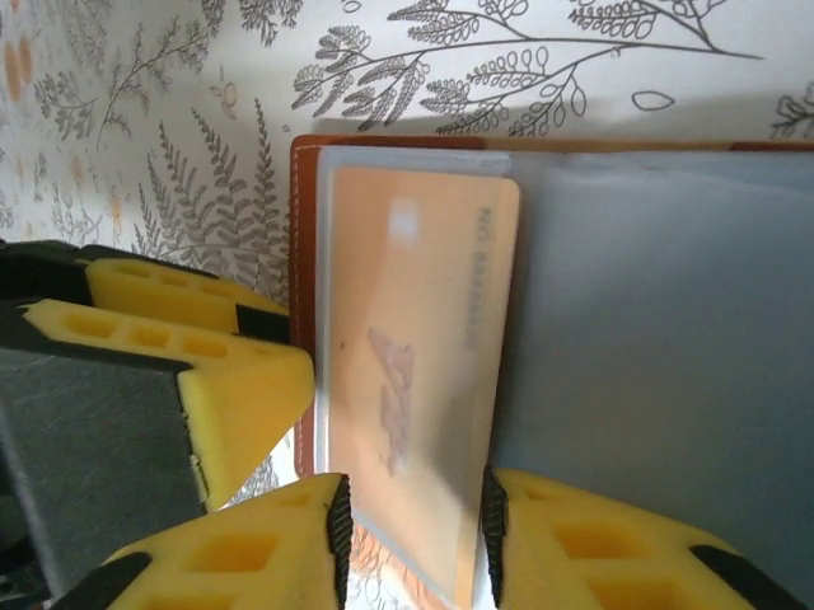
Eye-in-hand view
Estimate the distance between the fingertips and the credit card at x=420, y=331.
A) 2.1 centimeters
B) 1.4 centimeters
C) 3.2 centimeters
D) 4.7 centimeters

C

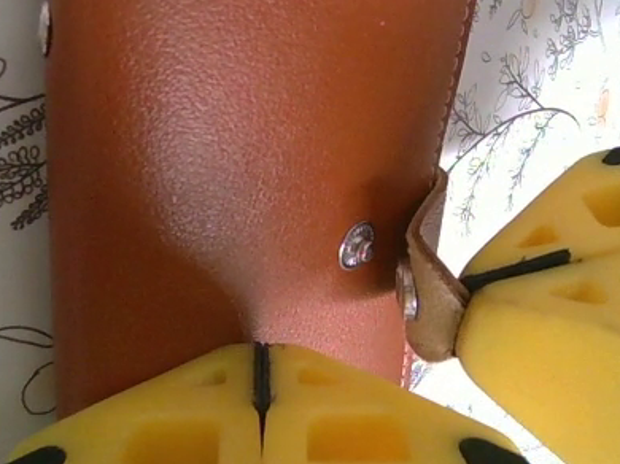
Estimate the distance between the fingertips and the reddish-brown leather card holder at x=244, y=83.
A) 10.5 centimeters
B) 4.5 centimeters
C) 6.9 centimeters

B

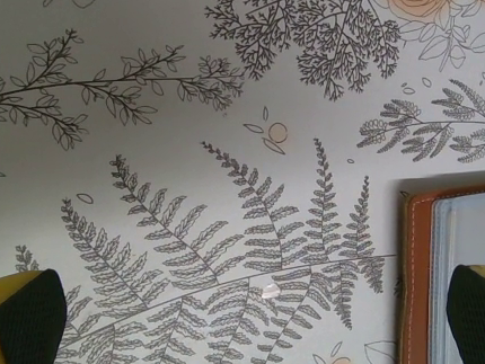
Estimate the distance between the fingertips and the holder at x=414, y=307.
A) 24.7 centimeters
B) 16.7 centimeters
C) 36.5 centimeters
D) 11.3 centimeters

D

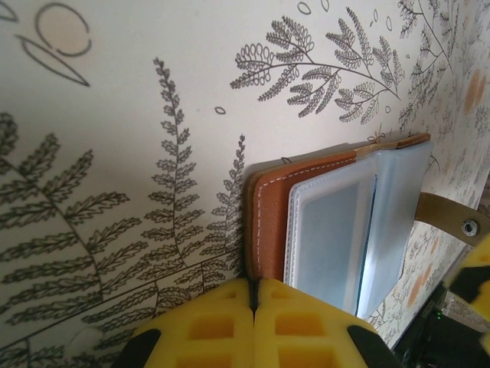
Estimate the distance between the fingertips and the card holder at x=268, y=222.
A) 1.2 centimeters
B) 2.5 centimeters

B

